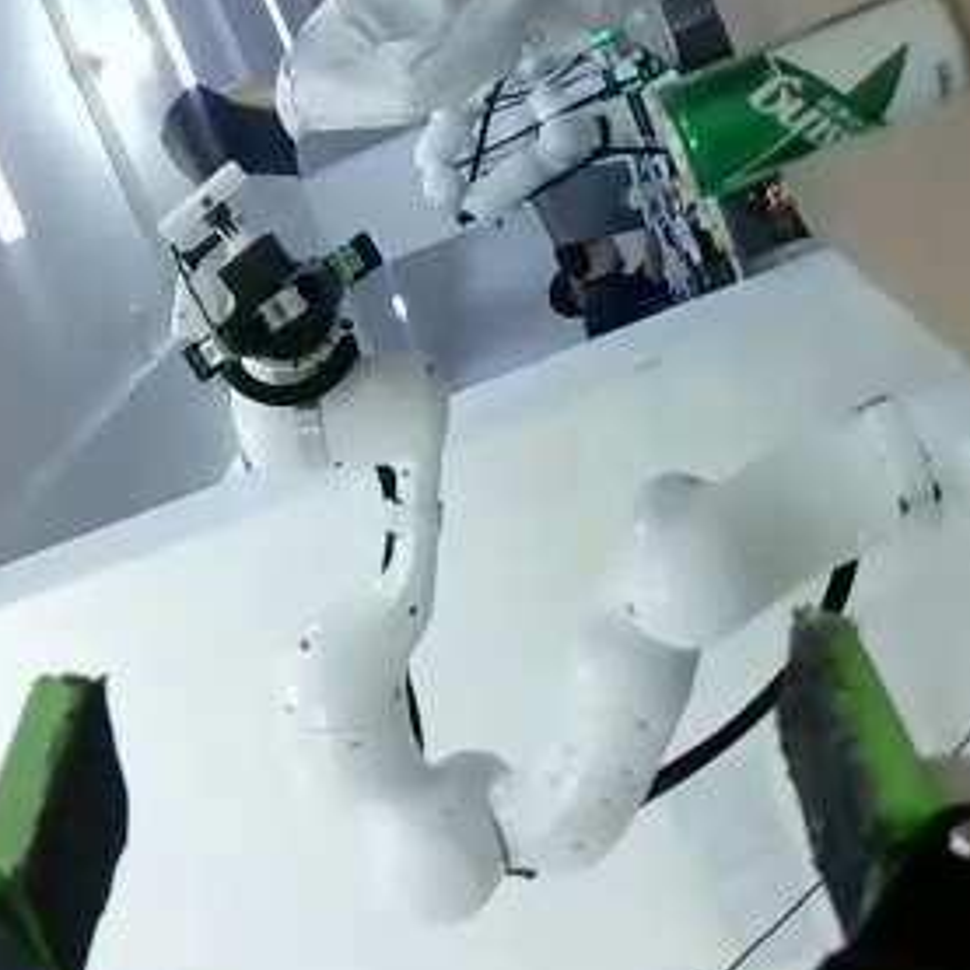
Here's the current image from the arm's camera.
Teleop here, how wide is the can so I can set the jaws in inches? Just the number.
1.8
